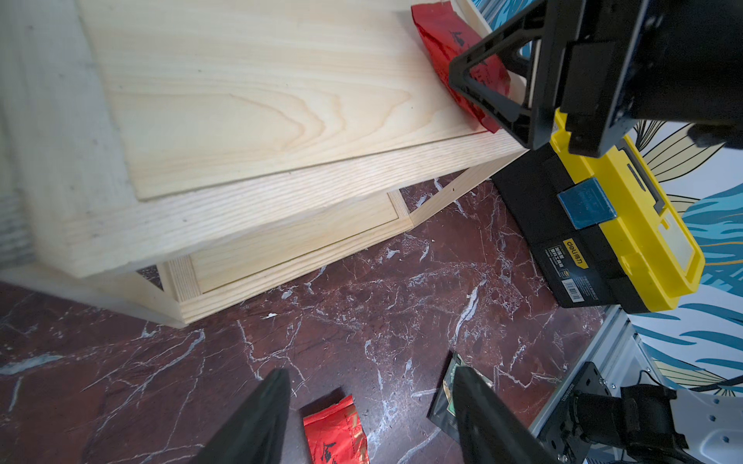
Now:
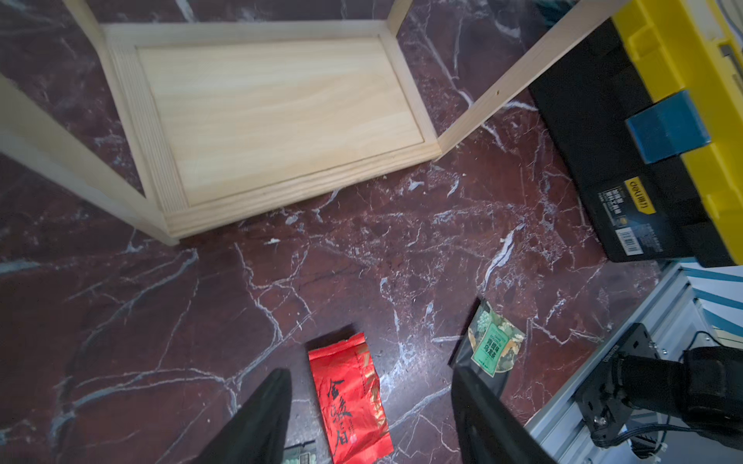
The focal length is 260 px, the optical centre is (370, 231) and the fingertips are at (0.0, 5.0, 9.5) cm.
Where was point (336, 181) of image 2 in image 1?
[326, 259]
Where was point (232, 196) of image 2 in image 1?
[238, 281]
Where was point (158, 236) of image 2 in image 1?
[170, 323]
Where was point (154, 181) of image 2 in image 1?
[171, 275]
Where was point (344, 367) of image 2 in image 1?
[336, 429]
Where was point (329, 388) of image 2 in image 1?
[322, 452]
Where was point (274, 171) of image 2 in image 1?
[273, 255]
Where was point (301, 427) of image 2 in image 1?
out of view
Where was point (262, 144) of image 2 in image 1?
[263, 232]
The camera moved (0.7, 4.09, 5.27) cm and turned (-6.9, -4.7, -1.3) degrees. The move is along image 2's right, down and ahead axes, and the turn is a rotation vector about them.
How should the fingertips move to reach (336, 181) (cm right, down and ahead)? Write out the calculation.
Same point in image 1: (326, 259)
Lens distortion: small, but non-square pixels can throw off triangulation
Estimated depth ~ 26.6 cm
Right of the camera ~ -3.5 cm
Down from the camera ~ -4.7 cm
Offset = (right, down, depth) - fingertips = (-3.5, -4.7, 26.6) - (0.0, 5.0, 9.5) = (-3.5, -9.7, 17.1) cm
Is that point where the fingertips would close? no
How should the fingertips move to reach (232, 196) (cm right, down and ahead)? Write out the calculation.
Same point in image 1: (238, 281)
Lens distortion: small, but non-square pixels can throw off triangulation
Estimated depth ~ 22.7 cm
Right of the camera ~ -12.1 cm
Down from the camera ~ -2.9 cm
Offset = (right, down, depth) - fingertips = (-12.1, -2.9, 22.7) - (0.0, 5.0, 9.5) = (-12.1, -7.9, 13.2) cm
Is that point where the fingertips would close? no
